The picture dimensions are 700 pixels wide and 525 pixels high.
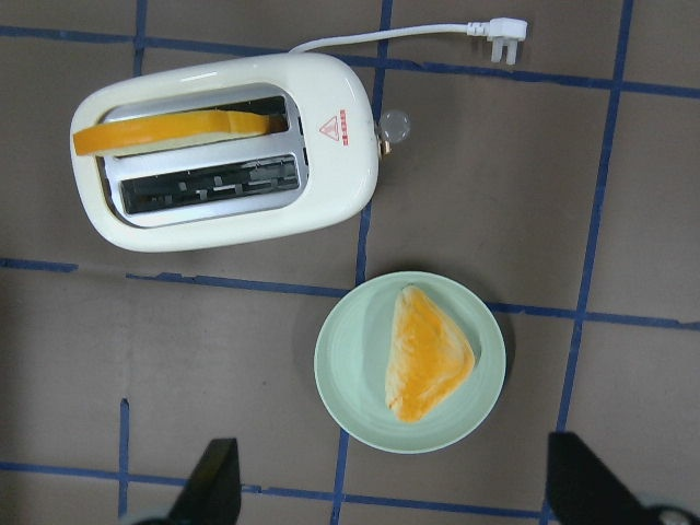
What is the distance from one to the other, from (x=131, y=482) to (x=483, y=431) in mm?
402

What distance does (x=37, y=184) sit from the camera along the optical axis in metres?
0.53

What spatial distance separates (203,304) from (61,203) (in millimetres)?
180

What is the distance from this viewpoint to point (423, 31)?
495mm

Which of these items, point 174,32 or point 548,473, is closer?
point 548,473

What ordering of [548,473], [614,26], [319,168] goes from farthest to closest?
[614,26], [319,168], [548,473]

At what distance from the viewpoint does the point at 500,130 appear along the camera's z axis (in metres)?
0.51

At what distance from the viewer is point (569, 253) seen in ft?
1.74

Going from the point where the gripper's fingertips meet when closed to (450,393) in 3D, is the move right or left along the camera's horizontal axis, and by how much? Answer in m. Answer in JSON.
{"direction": "right", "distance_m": 0.089}

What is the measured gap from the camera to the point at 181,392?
56.1cm

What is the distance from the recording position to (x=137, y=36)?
0.50m

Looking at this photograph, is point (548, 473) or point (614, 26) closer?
point (548, 473)

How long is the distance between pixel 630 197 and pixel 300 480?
1.538ft

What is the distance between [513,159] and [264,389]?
1.182 ft

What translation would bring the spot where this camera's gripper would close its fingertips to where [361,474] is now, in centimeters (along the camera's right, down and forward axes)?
(-0.1, 18.1, 41.3)

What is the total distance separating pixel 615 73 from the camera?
0.50 metres

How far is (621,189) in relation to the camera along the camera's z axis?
520mm

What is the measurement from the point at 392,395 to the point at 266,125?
30.0 centimetres

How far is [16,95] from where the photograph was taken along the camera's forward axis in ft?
1.69

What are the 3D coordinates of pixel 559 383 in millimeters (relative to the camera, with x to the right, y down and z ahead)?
(225, 131, 553)

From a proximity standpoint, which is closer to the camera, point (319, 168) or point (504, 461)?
point (319, 168)

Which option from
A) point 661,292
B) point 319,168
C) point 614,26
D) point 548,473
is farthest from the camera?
point 661,292

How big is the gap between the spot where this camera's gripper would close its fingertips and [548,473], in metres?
0.05

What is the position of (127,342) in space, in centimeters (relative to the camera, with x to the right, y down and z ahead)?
(-24.4, 8.7, 55.3)

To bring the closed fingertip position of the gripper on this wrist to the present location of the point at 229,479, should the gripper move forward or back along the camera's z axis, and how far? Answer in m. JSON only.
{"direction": "back", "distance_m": 0.025}

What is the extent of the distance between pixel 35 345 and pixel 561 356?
22.54 inches

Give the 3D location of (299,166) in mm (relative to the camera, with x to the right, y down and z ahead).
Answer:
(-38, -69, 367)
